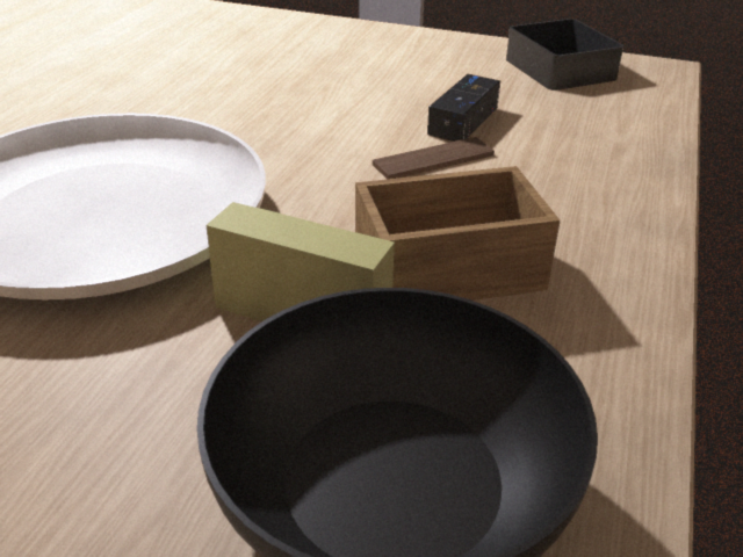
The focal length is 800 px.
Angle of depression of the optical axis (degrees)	36
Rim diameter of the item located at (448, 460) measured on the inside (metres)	0.139
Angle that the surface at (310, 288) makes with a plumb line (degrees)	0
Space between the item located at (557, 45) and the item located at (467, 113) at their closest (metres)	0.061
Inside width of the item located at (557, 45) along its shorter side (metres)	0.064
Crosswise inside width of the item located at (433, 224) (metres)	0.049
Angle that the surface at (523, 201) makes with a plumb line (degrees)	0
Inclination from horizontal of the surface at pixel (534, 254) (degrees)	90
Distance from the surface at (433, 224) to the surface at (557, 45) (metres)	0.347
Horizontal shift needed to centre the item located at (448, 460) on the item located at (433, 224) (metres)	0.158
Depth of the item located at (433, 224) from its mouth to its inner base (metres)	0.039
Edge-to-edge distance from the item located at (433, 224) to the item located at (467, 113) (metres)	0.117
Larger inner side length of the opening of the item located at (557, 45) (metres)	0.073
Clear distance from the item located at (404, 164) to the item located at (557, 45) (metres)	0.120
